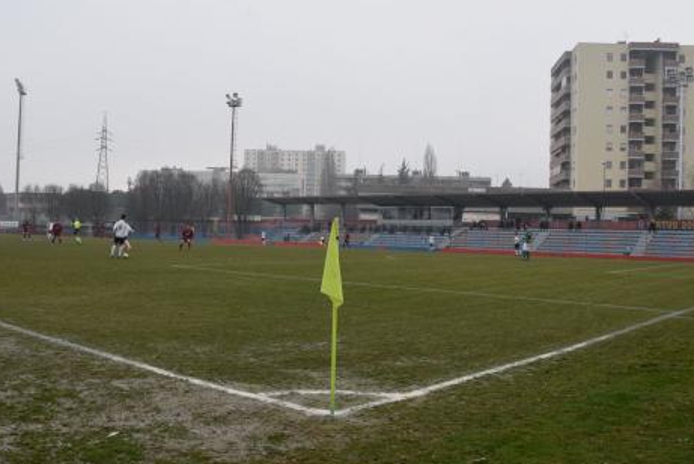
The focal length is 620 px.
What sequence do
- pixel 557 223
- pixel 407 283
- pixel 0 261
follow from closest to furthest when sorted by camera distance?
pixel 407 283 → pixel 0 261 → pixel 557 223

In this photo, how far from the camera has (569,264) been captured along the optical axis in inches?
1447

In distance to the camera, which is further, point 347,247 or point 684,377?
point 347,247

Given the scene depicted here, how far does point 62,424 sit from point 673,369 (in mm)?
7547

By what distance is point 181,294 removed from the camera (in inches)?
647

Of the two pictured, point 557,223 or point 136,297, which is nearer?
point 136,297

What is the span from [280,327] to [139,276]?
38.7 feet

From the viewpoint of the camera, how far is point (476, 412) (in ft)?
20.5

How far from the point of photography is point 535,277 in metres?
24.7

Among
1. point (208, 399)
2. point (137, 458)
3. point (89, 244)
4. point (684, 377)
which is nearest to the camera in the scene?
point (137, 458)

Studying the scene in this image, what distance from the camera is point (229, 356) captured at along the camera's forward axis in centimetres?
872

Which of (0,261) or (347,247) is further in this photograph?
(347,247)

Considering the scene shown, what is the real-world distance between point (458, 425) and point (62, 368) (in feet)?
16.4

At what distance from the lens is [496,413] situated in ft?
20.3

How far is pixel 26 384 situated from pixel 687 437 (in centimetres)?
675

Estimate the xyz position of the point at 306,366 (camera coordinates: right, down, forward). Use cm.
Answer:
(-54, 180, 828)

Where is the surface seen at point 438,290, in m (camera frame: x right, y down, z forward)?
(2.80, 1.77, 18.97)

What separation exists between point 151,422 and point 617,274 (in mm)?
26237

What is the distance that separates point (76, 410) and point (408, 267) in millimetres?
25154

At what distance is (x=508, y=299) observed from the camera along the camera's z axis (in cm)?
1689

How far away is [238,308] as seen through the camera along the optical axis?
13974 millimetres

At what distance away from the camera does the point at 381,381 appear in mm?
7490

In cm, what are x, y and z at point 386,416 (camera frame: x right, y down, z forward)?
(38, 179, 606)
